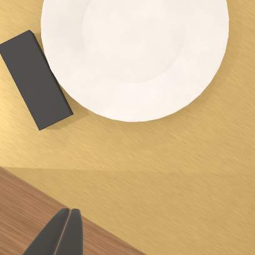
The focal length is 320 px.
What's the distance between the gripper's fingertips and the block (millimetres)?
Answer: ~263 mm
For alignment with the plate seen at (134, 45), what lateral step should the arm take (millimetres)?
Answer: 47 mm right
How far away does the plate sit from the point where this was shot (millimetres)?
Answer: ~402 mm
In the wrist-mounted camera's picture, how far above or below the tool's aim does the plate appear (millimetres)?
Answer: 118 mm up
